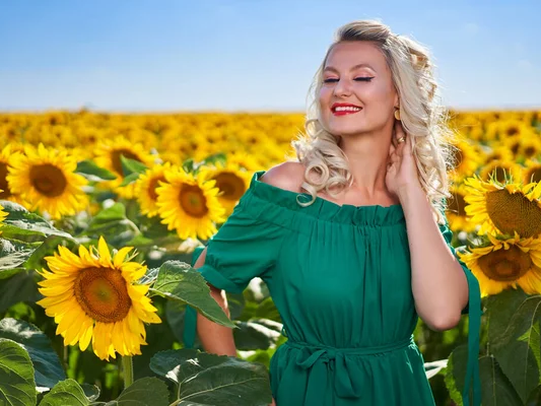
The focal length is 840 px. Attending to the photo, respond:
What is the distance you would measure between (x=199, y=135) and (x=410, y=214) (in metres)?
6.39

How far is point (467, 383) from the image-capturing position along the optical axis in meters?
2.56

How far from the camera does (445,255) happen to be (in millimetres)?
2395

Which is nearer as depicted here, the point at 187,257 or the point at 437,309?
the point at 437,309

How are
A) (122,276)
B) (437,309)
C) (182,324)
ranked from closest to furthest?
1. (122,276)
2. (437,309)
3. (182,324)

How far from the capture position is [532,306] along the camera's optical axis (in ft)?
8.86

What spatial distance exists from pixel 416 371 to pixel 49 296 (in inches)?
45.3

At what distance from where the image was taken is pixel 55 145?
8.15 meters

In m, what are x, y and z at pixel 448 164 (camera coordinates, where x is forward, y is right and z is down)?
(2.91, 0.62, -0.13)

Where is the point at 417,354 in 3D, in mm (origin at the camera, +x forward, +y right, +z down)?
(2554, 450, 464)

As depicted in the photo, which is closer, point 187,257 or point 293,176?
point 293,176

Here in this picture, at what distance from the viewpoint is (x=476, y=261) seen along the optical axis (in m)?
2.75

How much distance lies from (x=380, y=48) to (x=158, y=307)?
1.47m

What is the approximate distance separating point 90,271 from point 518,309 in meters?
1.44

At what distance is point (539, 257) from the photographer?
2680 mm

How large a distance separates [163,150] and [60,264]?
20.1 feet

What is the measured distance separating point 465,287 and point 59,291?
1.19 metres

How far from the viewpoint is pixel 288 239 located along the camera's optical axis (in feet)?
7.95

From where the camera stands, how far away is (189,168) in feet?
12.5

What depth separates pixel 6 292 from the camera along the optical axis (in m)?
2.89

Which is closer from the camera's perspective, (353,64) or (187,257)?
(353,64)

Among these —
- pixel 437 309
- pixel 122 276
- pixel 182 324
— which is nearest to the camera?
pixel 122 276

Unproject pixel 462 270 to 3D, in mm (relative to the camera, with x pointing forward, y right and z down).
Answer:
(2486, 571, 201)
